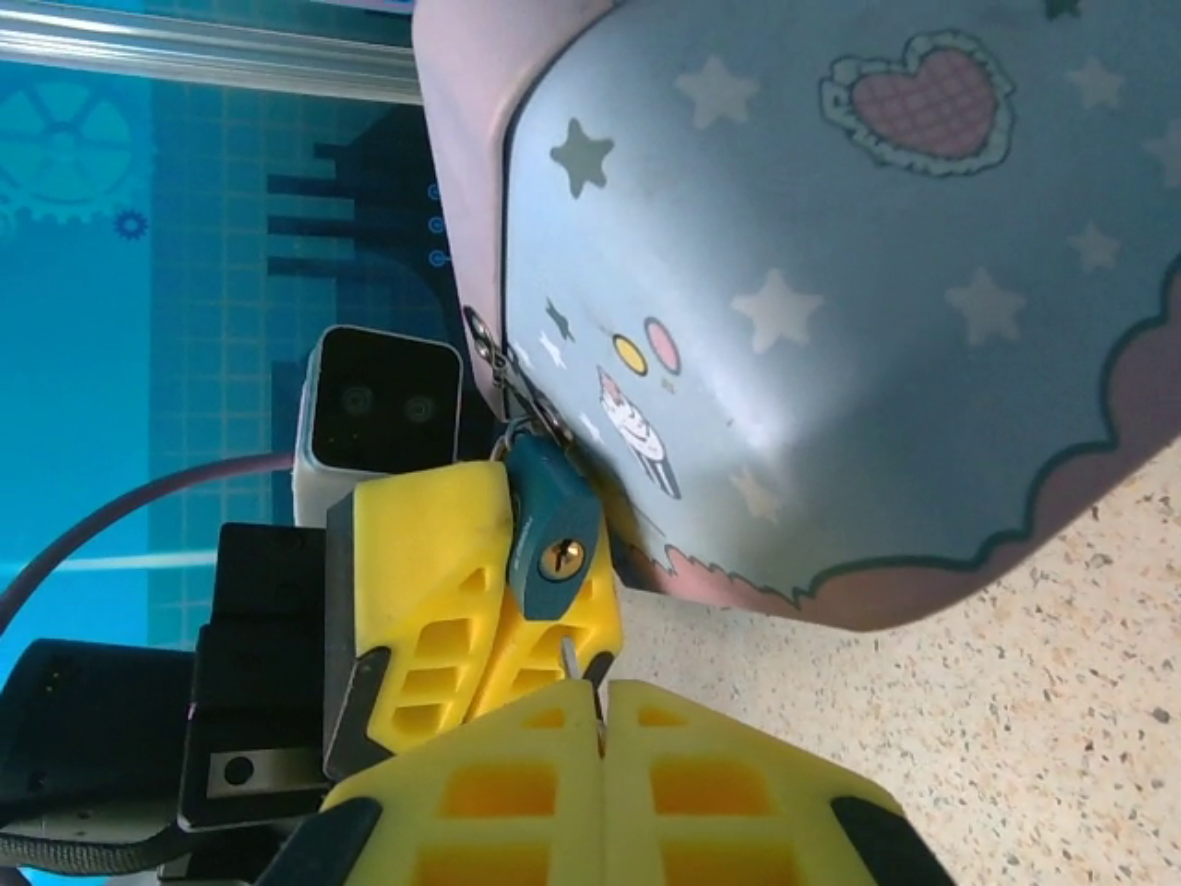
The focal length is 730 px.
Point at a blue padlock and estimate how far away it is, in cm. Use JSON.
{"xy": [556, 506], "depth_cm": 12.3}
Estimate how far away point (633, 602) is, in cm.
54.9
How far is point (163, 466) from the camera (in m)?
0.686
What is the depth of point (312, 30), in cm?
70.4
